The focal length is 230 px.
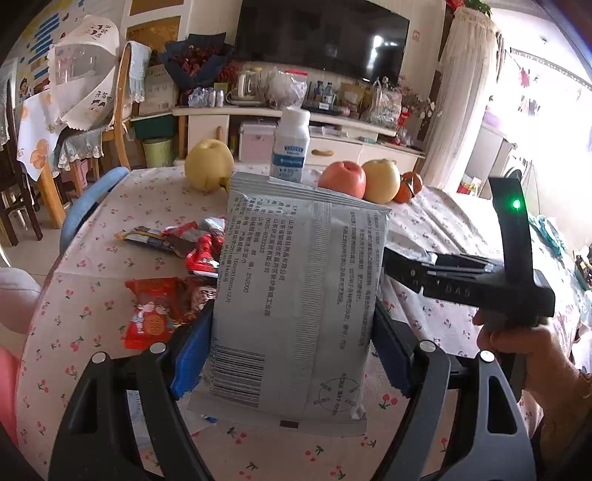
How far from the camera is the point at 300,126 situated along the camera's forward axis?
0.284 metres

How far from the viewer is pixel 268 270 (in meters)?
0.103

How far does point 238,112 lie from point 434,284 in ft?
4.165

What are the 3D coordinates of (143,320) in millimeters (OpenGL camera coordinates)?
(-113, -59, -137)

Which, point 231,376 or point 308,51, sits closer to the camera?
point 231,376

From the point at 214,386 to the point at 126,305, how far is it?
134 mm

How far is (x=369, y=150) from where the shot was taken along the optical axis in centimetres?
139.9

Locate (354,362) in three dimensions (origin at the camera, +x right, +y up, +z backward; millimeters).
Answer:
(28, -55, -91)

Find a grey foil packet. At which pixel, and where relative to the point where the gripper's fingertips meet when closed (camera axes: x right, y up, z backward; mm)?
[296, 296], offset (2, 11, 31)

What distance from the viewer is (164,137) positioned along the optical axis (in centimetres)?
112.8

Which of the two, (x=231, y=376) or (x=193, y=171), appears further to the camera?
(x=193, y=171)

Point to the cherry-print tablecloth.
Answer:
(93, 296)

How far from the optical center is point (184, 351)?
0.069m

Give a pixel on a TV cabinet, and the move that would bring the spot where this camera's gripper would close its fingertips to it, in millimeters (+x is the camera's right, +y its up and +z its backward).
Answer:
[351, 155], offset (390, 609, -1266)

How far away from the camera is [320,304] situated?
0.098m

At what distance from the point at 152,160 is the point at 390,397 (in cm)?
155.3

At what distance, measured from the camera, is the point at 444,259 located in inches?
8.49

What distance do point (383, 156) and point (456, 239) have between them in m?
1.319

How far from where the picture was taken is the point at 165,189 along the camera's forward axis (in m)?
0.316

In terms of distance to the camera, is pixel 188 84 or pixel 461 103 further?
pixel 461 103
